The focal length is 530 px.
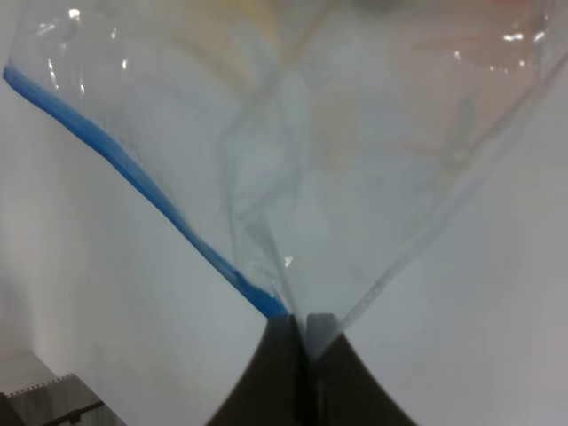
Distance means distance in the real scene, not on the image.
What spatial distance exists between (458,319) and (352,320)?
0.053 meters

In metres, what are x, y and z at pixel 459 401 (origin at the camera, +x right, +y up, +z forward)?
(0.066, -0.069, 0.200)

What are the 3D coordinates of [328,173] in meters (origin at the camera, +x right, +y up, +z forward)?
(0.020, 0.019, 0.232)

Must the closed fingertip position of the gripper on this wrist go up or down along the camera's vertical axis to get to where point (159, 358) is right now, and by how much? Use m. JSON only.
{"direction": "down", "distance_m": 0.068}

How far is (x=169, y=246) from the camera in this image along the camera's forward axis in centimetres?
34.2

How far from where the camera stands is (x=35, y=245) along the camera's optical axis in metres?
0.524

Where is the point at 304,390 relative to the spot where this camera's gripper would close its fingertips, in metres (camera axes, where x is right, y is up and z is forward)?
(0.000, -0.003, -0.016)

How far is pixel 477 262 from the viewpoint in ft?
0.614

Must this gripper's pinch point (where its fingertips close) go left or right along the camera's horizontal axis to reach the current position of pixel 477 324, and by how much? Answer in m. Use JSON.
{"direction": "right", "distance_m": 0.064}

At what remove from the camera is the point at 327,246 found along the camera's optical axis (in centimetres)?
24.0

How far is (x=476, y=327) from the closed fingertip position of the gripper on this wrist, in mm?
96

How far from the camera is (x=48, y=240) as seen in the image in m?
0.498

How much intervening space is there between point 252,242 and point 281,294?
0.032 m

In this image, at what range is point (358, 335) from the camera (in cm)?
23.4

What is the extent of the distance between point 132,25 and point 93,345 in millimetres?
266

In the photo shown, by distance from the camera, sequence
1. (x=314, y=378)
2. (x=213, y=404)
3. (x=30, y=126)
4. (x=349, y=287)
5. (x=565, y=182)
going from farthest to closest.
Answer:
(x=30, y=126), (x=213, y=404), (x=349, y=287), (x=565, y=182), (x=314, y=378)

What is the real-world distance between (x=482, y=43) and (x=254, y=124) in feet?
0.382

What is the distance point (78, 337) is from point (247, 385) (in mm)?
433

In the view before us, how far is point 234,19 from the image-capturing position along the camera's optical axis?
0.867ft

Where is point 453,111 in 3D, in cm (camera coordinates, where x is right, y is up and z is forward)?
(5.9, 3.7, 18.7)

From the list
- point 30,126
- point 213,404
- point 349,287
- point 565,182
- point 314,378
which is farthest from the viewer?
point 30,126

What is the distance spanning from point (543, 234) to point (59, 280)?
436 mm

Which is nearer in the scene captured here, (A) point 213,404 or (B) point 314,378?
(B) point 314,378

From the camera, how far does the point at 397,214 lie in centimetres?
21.0

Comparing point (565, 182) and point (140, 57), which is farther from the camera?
point (140, 57)

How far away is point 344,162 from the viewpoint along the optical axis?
0.225 m

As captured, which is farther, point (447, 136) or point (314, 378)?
point (447, 136)
